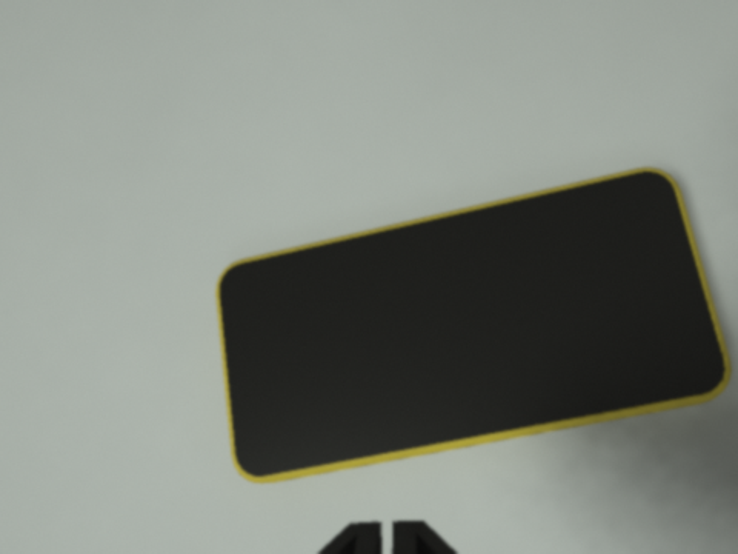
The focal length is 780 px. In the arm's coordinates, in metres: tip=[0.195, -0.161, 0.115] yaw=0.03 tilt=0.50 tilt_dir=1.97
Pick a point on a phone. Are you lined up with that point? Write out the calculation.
Phone: at (468, 328)
Where the gripper would land: (461, 520)
Error right in the picture: about 0.006 m
Error up in the picture: about 0.056 m
Picture right, in the arm's axes = (cos(yaw), sin(yaw)) = (cos(0.03), sin(0.03)) = (1.000, 0.030)
Picture up, in the arm's axes = (-sin(yaw), cos(yaw)) = (-0.030, 1.000)
Move = error right * picture right + error up * picture up = 0.006 * (1.000, 0.030) + 0.056 * (-0.030, 1.000) = (0.004, 0.056) m
Goal = tip + move = (0.195, -0.161) + (0.004, 0.056) = (0.199, -0.105) m
Length of the move = sqrt(0.004^2 + 0.056^2) = 0.056 m
Lined up (within 0.02 m)? 0.056 >= 0.02, so no
